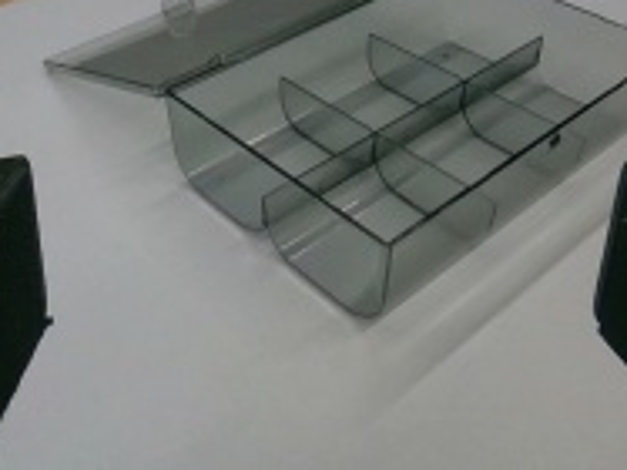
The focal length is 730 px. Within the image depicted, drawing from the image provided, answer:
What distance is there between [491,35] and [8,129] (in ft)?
0.830

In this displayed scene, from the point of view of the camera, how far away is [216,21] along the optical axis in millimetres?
425

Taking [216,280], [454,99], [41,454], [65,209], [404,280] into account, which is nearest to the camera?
[41,454]

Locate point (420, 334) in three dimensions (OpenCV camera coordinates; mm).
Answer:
(38, 35, 263)

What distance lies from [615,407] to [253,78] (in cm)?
19.7

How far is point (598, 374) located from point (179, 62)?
0.853 ft

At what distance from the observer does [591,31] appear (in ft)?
1.129

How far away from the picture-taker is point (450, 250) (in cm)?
27.3

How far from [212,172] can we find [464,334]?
11.7 centimetres

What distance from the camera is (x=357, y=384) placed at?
0.247 metres

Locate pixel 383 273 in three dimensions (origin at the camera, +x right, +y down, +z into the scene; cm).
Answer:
(2.3, 1.3, 24.2)

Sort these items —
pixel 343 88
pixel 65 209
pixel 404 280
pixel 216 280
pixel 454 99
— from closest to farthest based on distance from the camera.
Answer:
pixel 404 280 < pixel 216 280 < pixel 65 209 < pixel 454 99 < pixel 343 88

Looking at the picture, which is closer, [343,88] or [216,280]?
[216,280]

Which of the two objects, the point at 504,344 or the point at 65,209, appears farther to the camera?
the point at 65,209

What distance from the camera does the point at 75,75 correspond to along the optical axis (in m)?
0.386

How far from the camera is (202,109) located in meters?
0.315

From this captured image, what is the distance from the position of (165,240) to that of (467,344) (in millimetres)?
126

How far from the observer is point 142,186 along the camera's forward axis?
322 millimetres

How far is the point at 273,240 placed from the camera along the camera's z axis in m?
0.297

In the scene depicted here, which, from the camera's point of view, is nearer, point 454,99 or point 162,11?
point 454,99

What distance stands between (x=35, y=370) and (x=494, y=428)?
0.156 meters

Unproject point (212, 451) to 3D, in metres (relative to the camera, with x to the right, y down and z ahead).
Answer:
(-0.032, 0.068, 0.228)

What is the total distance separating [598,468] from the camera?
22.6cm
